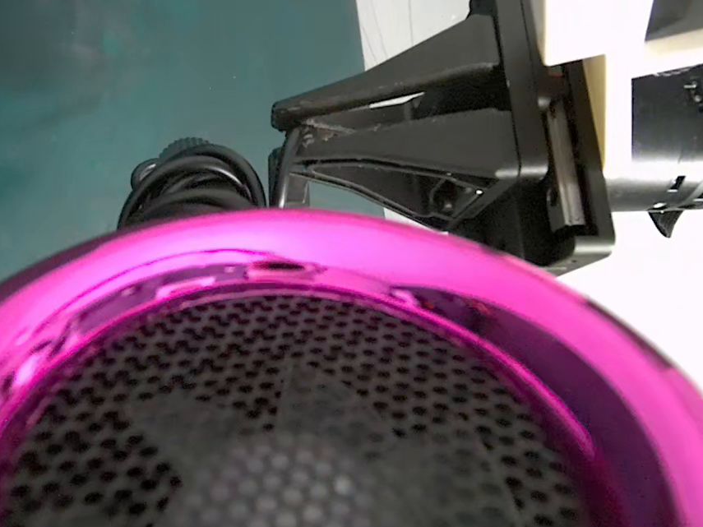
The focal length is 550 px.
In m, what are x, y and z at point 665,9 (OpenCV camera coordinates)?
(0.061, -0.047, 0.116)

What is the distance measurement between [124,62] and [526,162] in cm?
24.0

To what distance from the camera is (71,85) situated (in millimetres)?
270

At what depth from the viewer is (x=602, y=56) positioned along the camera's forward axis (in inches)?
5.35

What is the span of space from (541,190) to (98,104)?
0.234m

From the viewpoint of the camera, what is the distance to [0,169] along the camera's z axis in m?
0.238

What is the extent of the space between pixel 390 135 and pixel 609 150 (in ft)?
0.210

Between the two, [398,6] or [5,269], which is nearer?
[5,269]

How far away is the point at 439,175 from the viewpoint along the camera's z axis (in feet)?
0.586

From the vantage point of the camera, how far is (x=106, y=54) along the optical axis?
0.291 meters

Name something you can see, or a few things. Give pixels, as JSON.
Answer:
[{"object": "round pink hair dryer", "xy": [286, 485]}]

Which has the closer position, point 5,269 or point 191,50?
point 5,269

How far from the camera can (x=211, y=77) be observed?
37.7 cm

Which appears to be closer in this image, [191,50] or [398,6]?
[191,50]

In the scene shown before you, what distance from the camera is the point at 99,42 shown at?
286 millimetres

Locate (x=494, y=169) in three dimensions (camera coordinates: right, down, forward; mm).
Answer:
(42, -27, 174)

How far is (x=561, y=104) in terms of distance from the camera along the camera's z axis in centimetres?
18.0

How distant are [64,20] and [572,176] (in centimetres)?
25.0
